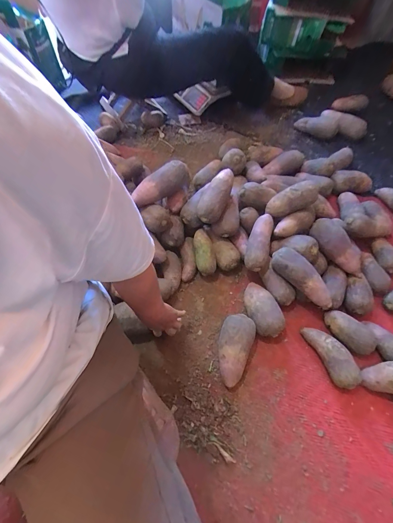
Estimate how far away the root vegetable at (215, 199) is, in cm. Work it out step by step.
Edges: (229, 168), (203, 223)
Physical span ≈ 17.3 cm
Apparent span = √((229 - 203)² + (223 - 168)²) = 61 px
Focal length ≈ 270 px
Depth = focal length · physical span / apparent span = 270 · 17.3 / 61 = 76.6 cm
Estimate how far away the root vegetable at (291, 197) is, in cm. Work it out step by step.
Edges: (264, 211), (319, 189)
Physical span ≈ 17.1 cm
Apparent span = √((319 - 264)² + (211 - 189)²) = 59 px
Depth = focal length · physical span / apparent span = 270 · 17.1 / 59 = 78.3 cm
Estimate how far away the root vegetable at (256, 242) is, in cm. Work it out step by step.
Edges: (267, 213), (253, 271)
Physical span ≈ 17.5 cm
Apparent span = √((267 - 253)² + (271 - 213)²) = 60 px
Depth = focal length · physical span / apparent span = 270 · 17.5 / 60 = 78.8 cm
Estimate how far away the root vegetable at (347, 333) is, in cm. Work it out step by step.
Edges: (327, 311), (373, 352)
Physical span ≈ 16.1 cm
Apparent span = √((373 - 327)² + (352 - 311)²) = 62 px
Depth = focal length · physical span / apparent span = 270 · 16.1 / 62 = 70.1 cm
